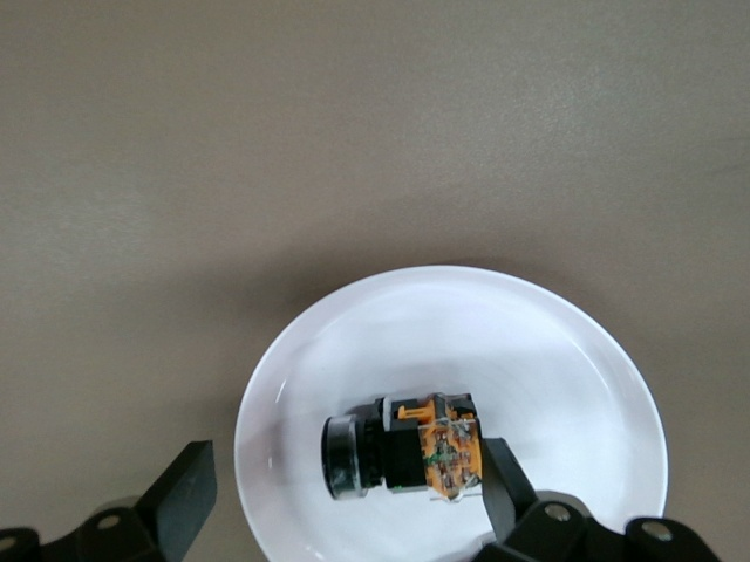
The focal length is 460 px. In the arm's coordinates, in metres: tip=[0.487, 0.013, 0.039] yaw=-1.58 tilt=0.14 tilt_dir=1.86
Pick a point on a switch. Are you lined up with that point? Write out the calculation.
Switch: at (397, 452)
Going straight down, the gripper lands at: (366, 395)
Offset right in the image ≈ 0.017 m
Offset up in the image ≈ -0.014 m
Image right, in the arm's axes = (cos(yaw), sin(yaw)) = (cos(-1.58), sin(-1.58)) = (-0.009, -1.000)
Image up, in the arm's axes = (-sin(yaw), cos(yaw)) = (1.000, -0.009)
Move = offset right * image right + offset up * image up = 0.017 * (-0.009, -1.000) + (-0.014) * (1.000, -0.009) = (-0.014, -0.017) m
Goal = tip + move = (0.487, 0.013) + (-0.014, -0.017) = (0.473, -0.004) m
Distance to move = sqrt((-0.014)^2 + (-0.017)^2) = 0.022 m
Lined up (within 0.02 m)? 0.022 >= 0.02, so no
